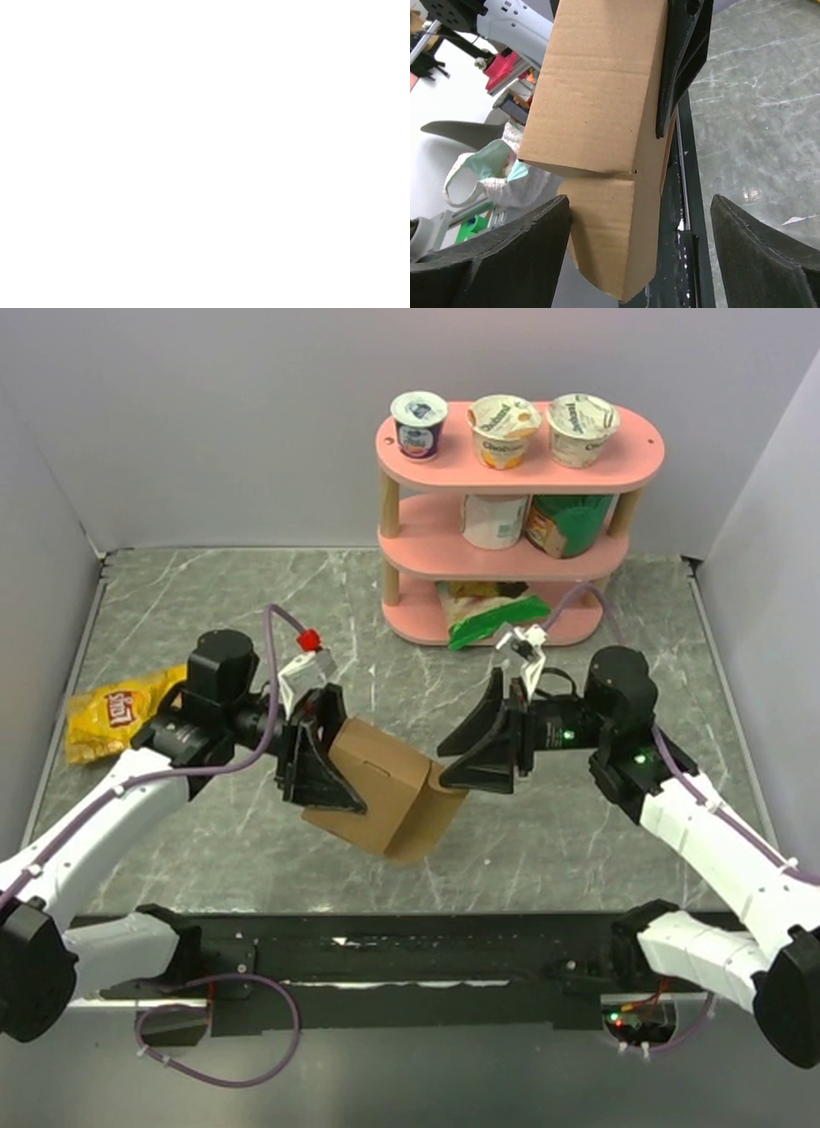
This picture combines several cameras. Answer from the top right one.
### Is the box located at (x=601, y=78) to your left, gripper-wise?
yes

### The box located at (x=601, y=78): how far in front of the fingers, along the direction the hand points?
0.051 m

